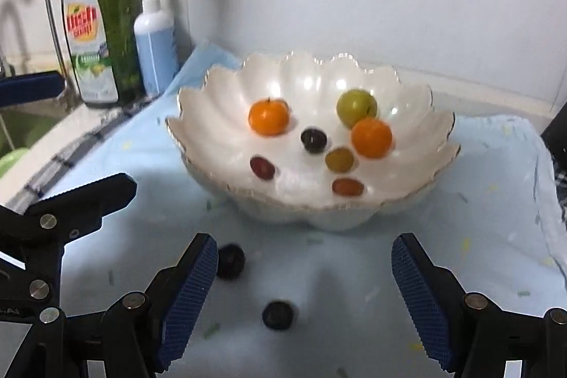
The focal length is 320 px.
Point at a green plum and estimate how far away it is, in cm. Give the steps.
Location: (355, 105)
Endpoints: (337, 115), (374, 98)
Span in pixels = sqrt((374 - 337)**2 + (115 - 98)**2) = 41 px
True span ~ 4.9 cm
Depth = focal length * true span / span in pixels = 320 * 4.9 / 41 = 38.2 cm
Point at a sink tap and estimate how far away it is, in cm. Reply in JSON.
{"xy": [70, 98], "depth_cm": 44.5}
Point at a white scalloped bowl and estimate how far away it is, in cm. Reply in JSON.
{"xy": [213, 134], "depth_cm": 33.6}
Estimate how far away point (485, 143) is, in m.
0.369
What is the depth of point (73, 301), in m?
0.180
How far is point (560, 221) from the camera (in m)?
0.272
